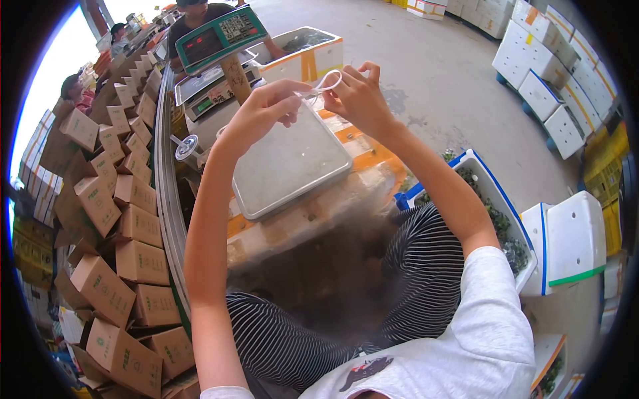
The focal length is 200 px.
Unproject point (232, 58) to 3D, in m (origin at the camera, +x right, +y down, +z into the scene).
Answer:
(-0.249, -0.387, 0.419)

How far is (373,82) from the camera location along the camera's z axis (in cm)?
26.6

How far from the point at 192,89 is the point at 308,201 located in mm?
578

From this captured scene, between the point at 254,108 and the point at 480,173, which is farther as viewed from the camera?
the point at 480,173

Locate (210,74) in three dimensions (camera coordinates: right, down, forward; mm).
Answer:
(-412, -461, 556)

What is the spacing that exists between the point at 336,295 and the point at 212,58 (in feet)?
2.255

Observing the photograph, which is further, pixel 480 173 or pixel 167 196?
pixel 480 173

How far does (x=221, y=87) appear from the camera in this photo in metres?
0.561

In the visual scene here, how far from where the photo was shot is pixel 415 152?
0.261 meters

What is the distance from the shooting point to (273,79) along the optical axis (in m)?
0.810

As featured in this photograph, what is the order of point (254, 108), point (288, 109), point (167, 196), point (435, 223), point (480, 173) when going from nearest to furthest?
point (254, 108) < point (288, 109) < point (435, 223) < point (167, 196) < point (480, 173)

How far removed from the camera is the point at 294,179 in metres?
0.467

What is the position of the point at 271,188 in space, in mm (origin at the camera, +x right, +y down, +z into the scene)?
(-119, -27, 464)

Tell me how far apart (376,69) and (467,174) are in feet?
1.668

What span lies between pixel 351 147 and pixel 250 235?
1.217 feet

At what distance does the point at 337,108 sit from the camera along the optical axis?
295 millimetres

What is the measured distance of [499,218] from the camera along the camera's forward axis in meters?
0.473

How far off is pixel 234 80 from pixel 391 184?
560mm

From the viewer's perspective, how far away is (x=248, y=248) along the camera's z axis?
487 millimetres

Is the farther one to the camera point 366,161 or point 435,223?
point 366,161

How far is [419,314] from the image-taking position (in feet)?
1.073

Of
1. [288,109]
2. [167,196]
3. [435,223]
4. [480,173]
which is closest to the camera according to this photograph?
[288,109]

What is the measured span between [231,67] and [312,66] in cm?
53.6
